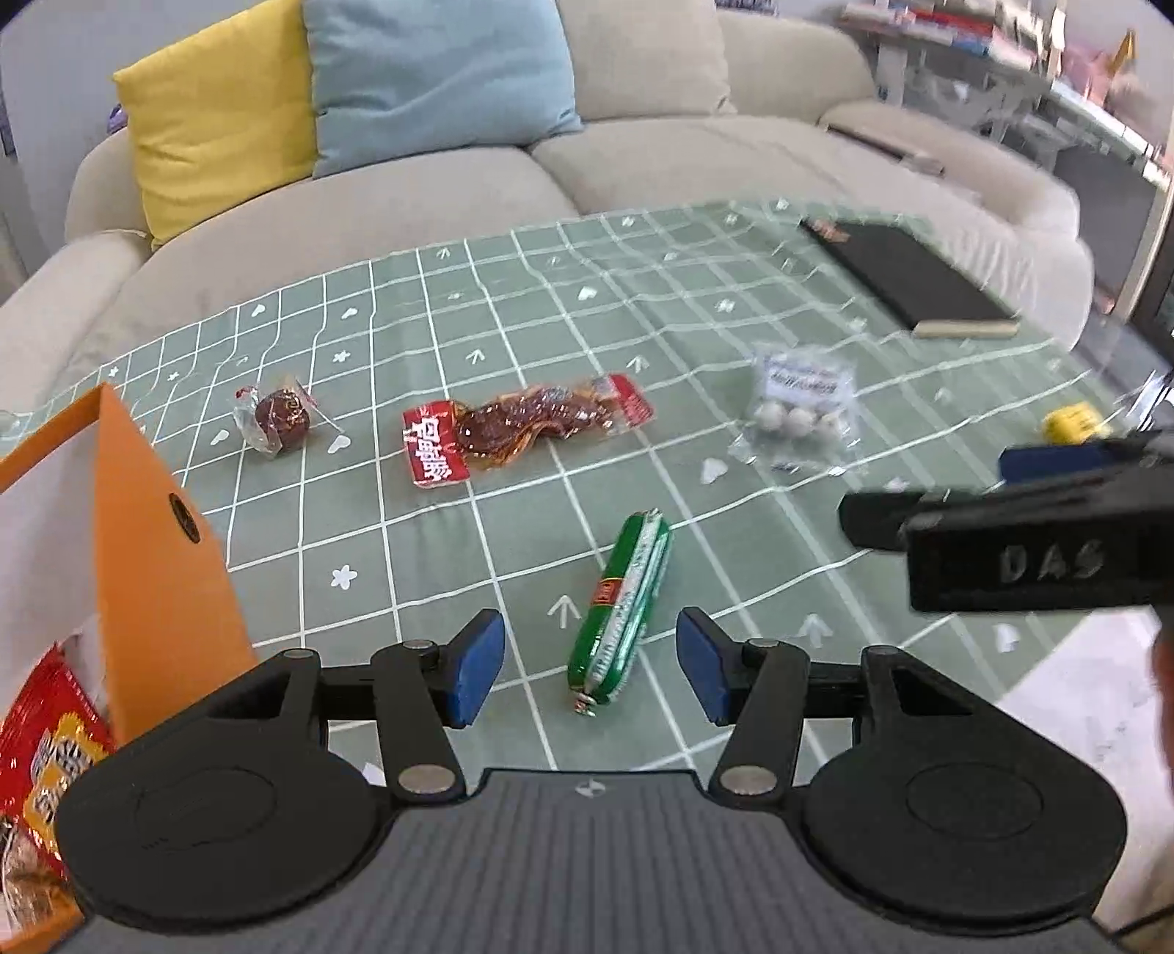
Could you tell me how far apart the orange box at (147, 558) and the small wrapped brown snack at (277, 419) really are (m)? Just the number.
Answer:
0.160
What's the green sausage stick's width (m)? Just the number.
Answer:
0.023
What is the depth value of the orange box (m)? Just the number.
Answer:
0.142
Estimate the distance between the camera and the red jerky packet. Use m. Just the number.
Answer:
0.284
